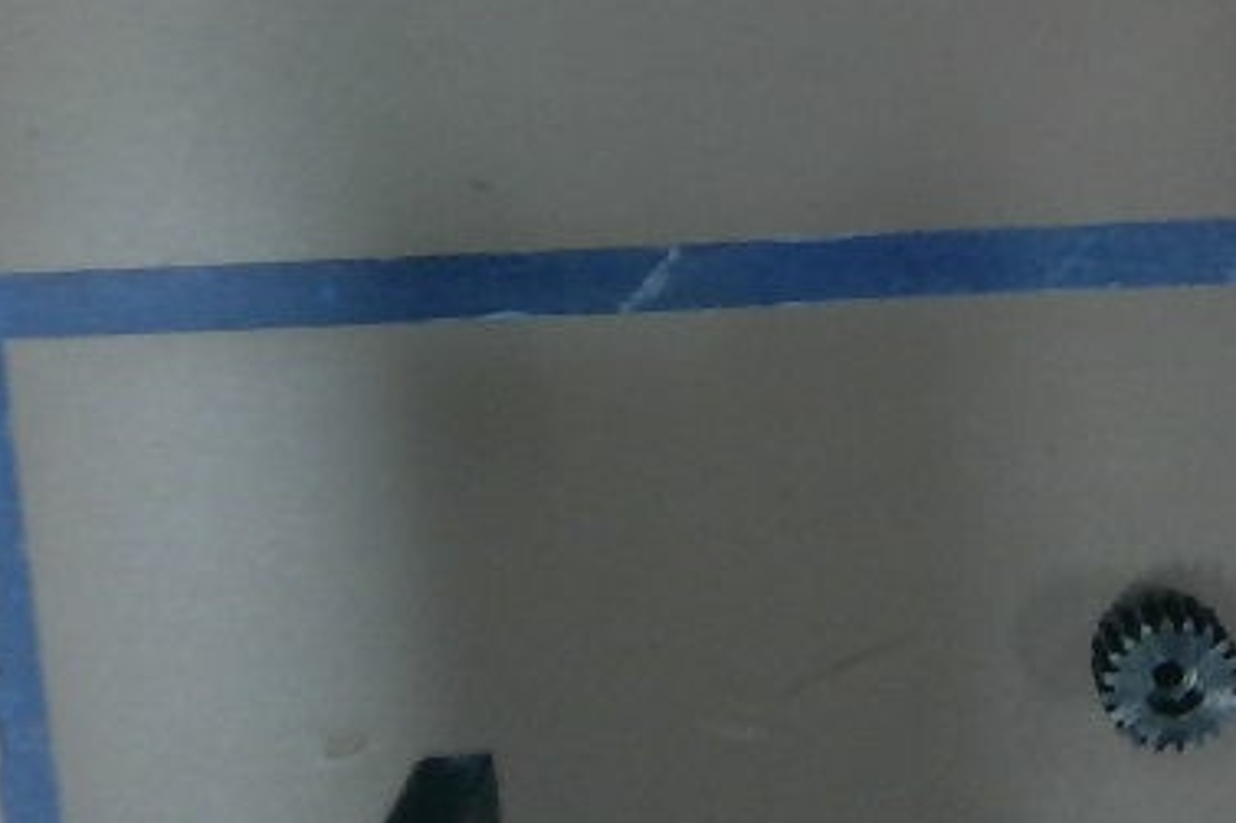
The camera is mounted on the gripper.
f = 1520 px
- I need the width of the gear @ (1172, 680).
- 2.2cm.
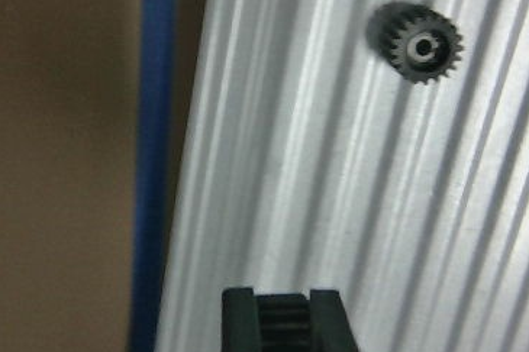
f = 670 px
- I need the width of the small black toothed gear @ (421, 41).
- 2.4cm.
